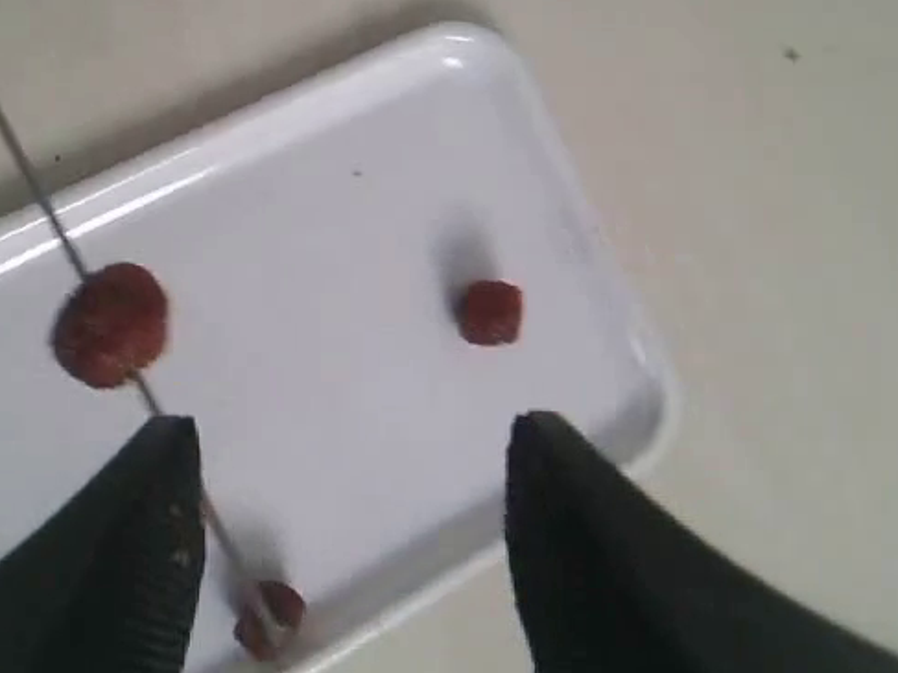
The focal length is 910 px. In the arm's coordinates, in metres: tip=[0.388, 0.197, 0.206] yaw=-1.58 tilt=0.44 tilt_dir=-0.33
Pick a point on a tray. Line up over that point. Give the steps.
Tray: at (351, 190)
Where the gripper would land: (251, 348)
Error right in the picture ~ 0.036 m
Error up in the picture ~ 0.060 m
Picture right, in the arm's axes = (cos(yaw), sin(yaw)) = (cos(-1.58), sin(-1.58)) = (-0.009, -1.000)
Picture up, in the arm's axes = (-sin(yaw), cos(yaw)) = (1.000, -0.009)
Move = error right * picture right + error up * picture up = 0.036 * (-0.009, -1.000) + 0.060 * (1.000, -0.009) = (0.060, -0.037) m
Target = tip + move = (0.388, 0.197) + (0.060, -0.037) = (0.448, 0.160) m
Distance to move = sqrt(0.060**2 + (-0.037)**2) = 0.070 m
Lined up already (within 0.02 m)? 0.070 >= 0.02, so no
